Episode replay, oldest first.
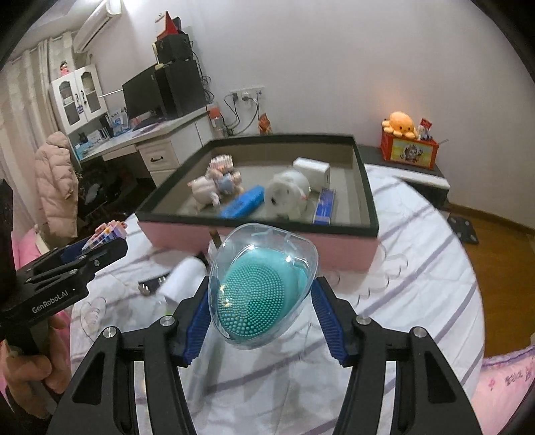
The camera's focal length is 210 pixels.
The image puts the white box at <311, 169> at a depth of twenty-six centimetres.
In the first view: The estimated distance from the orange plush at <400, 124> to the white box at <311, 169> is ninety-three centimetres.
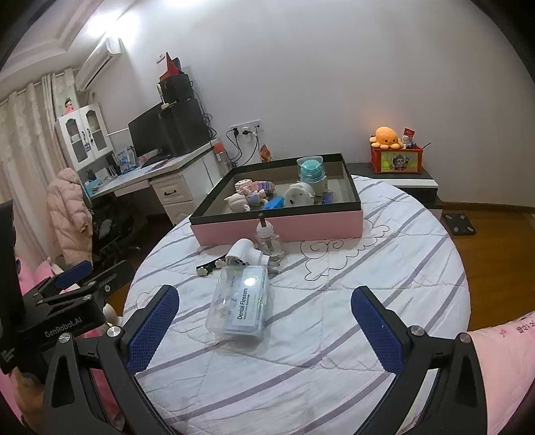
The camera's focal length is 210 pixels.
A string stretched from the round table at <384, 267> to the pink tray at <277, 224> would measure sixteen centimetres.
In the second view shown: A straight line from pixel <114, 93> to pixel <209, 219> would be two hundred thirty-one centimetres long.
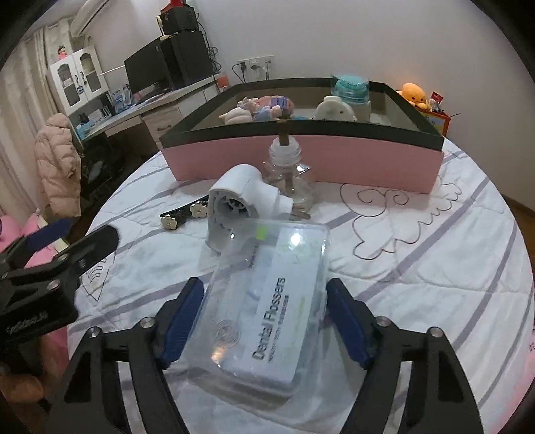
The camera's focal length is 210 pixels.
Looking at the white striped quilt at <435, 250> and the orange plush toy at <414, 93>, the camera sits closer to the white striped quilt.
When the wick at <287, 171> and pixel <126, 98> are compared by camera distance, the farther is pixel <126, 98>.
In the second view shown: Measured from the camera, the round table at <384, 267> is twenty-two centimetres away.
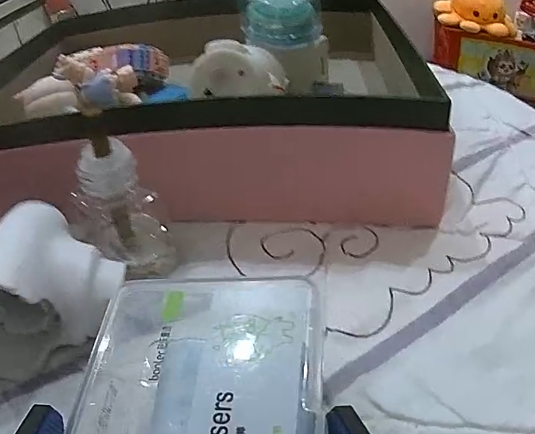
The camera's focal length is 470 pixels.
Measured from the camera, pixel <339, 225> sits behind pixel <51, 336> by six centimetres.
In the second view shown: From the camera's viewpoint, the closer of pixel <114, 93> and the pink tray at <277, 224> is the pink tray at <277, 224>.
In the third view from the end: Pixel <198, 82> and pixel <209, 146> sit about fifty-five centimetres from each other.
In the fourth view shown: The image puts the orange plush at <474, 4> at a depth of ninety-five centimetres.
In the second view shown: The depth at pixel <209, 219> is thirty-three centimetres.
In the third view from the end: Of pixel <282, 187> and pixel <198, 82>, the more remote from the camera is pixel <198, 82>.
